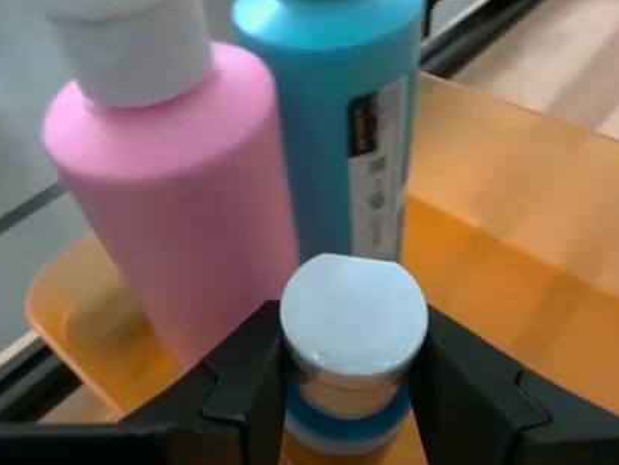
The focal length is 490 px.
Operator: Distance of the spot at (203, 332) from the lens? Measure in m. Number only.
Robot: 0.124
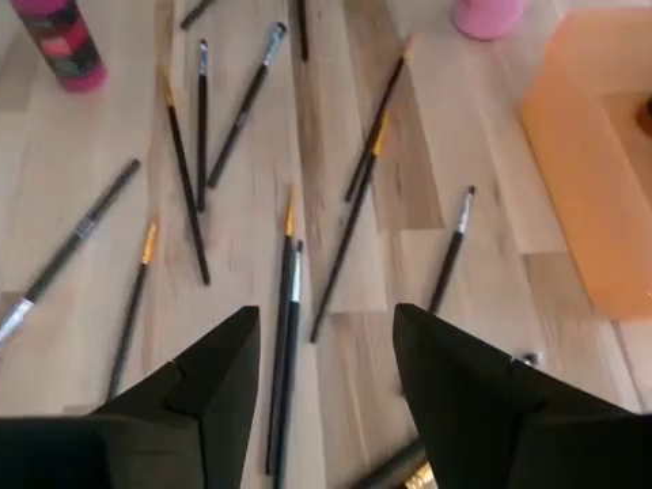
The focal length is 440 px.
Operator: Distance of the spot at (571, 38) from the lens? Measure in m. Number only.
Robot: 0.283
